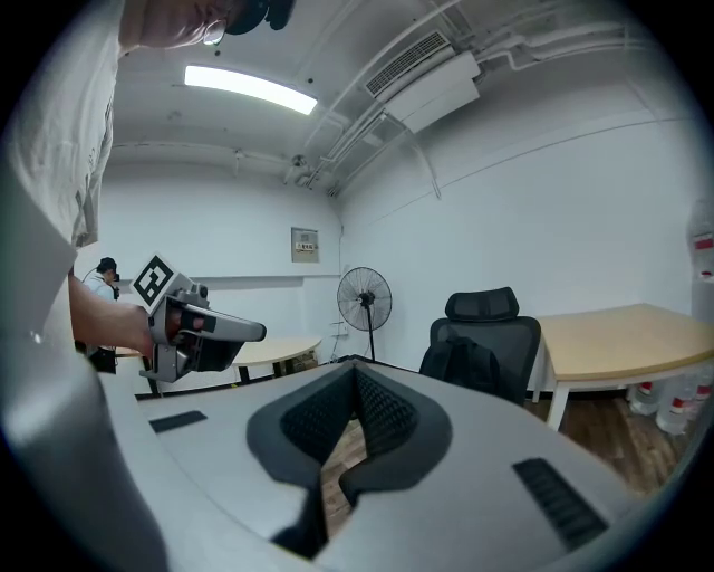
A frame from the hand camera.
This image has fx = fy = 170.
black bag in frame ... 1
